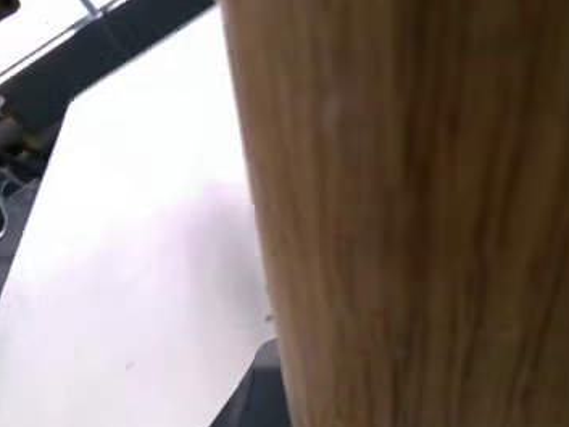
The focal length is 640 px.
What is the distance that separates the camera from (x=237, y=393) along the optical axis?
0.073m

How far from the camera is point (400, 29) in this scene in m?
0.036

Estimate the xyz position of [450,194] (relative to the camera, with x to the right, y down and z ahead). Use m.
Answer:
(0.010, -0.001, 0.038)

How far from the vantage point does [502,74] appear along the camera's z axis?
37 mm

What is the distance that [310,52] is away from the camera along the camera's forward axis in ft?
0.123

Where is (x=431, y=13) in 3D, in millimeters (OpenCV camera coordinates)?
(8, -11, 36)

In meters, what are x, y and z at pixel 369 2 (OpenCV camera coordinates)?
(0.005, -0.012, 0.036)

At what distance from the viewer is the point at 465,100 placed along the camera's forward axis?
0.037m

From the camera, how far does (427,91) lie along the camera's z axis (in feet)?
0.121

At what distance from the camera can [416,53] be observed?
3.6cm

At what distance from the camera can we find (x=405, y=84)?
3.7 cm

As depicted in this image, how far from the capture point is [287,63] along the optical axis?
3.9cm
